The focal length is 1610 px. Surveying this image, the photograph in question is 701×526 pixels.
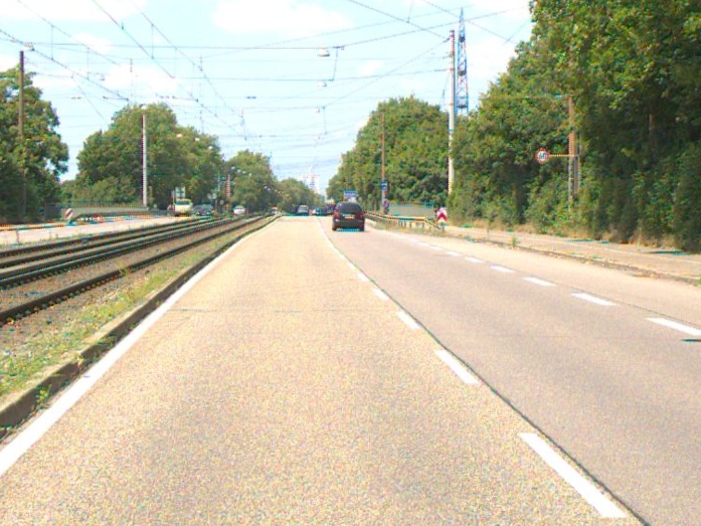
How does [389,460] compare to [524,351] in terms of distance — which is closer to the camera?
[389,460]

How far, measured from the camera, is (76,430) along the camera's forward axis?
10.9m

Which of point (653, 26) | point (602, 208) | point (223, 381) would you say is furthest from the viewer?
point (602, 208)

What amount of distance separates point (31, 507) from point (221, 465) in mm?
1631

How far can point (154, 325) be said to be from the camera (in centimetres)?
1976

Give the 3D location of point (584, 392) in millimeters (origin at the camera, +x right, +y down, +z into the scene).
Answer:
(1933, 1016, 13357)

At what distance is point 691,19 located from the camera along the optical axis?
41127 mm

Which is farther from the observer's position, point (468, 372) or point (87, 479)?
point (468, 372)

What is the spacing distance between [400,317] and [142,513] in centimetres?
1327

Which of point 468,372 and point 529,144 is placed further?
point 529,144

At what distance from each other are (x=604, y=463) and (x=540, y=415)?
2.16 metres

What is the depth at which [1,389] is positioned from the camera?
11.6 metres

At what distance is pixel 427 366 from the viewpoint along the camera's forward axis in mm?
15088

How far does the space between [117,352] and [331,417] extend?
17.1 feet

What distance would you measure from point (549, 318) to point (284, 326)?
390cm

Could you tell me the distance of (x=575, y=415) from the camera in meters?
11.8

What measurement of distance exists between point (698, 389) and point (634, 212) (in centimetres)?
4351

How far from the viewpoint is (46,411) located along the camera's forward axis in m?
11.7

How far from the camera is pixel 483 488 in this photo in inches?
343

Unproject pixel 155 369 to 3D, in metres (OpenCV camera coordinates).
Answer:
(-1.77, 0.92, 14.66)

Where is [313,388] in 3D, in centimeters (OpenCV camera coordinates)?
(-31, 98, 1333)

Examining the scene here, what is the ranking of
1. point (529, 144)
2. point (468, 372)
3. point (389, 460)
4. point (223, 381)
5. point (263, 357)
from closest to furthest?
point (389, 460)
point (223, 381)
point (468, 372)
point (263, 357)
point (529, 144)

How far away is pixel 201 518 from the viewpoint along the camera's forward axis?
788 centimetres
